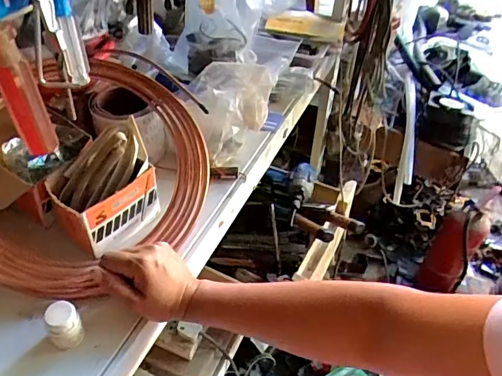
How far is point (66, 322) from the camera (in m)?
0.473
